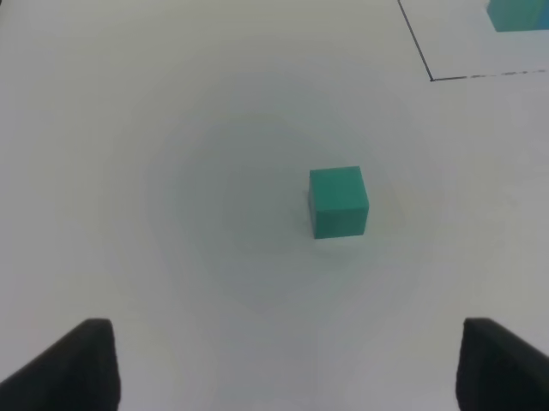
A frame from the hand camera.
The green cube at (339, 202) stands 4.2 cm high.
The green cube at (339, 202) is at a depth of 39.4 cm.
